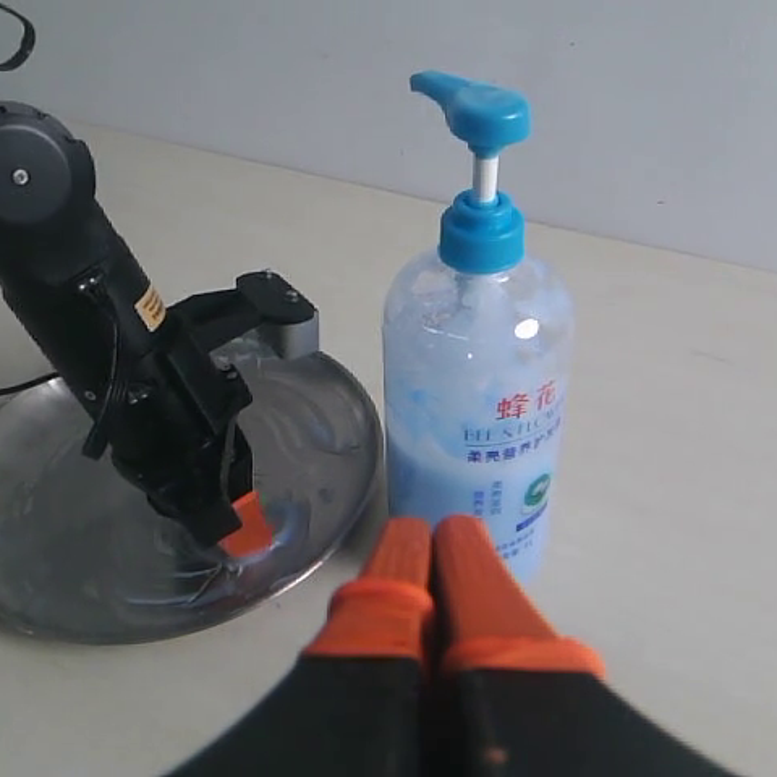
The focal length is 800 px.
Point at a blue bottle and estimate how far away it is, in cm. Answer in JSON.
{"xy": [479, 319], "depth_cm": 33.9}
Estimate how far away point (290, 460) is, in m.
0.521
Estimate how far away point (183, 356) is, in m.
0.374
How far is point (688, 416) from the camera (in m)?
0.547
